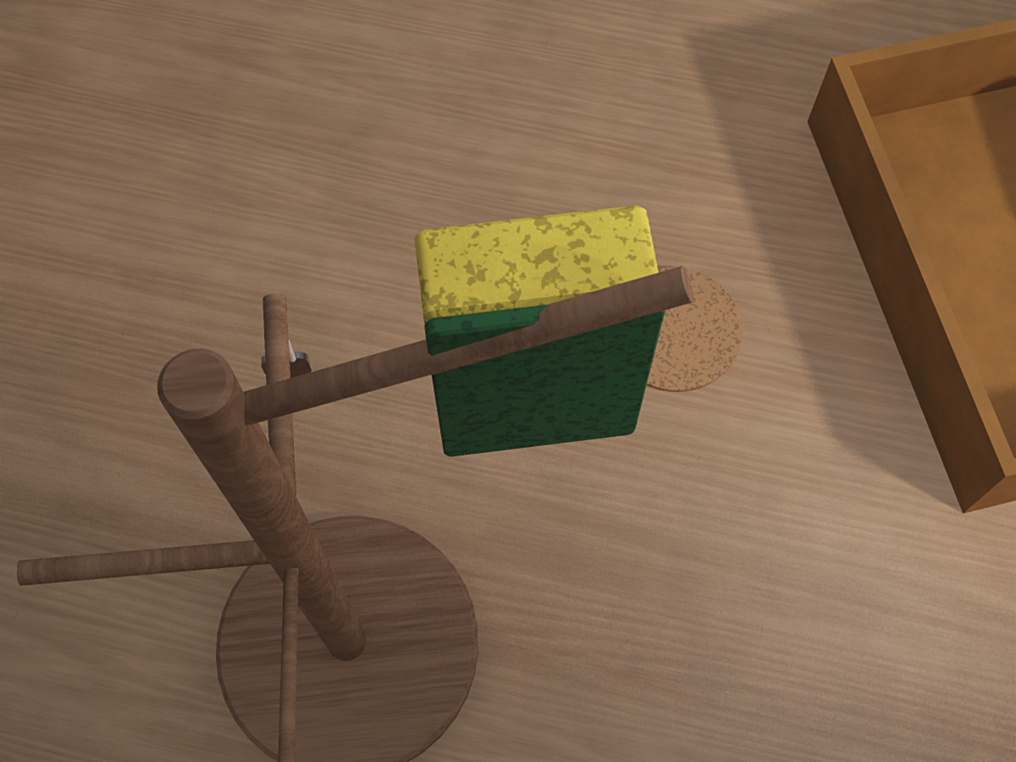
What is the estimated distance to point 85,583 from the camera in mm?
794

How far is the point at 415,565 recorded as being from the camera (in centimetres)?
78.4

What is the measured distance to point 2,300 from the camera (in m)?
0.867

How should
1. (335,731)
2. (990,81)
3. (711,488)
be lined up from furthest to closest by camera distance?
(990,81) > (711,488) > (335,731)

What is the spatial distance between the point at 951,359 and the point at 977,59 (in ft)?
0.784

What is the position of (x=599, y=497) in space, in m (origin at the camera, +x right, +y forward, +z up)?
(0.058, 0.816, -0.074)

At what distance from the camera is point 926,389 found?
32.43 inches

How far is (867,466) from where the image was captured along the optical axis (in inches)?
32.44

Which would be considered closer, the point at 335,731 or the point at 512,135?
the point at 335,731

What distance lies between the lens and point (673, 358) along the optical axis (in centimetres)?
84.8

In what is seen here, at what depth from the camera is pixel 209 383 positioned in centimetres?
39.0

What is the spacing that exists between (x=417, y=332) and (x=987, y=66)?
1.433ft

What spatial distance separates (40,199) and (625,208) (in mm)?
627

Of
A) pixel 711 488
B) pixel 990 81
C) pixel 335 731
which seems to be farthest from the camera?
pixel 990 81

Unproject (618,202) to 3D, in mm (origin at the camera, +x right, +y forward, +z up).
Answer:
(77, 897, 124)

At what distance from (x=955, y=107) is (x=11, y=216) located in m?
0.670

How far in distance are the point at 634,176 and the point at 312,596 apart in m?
0.425

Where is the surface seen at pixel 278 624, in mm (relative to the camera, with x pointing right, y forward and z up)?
(-137, 771, -146)

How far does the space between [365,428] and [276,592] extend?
0.121 m

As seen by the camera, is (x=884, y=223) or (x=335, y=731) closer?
(x=335, y=731)

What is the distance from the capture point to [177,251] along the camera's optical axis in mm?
882

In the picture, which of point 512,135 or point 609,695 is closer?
point 609,695

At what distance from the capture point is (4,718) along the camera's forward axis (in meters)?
0.763
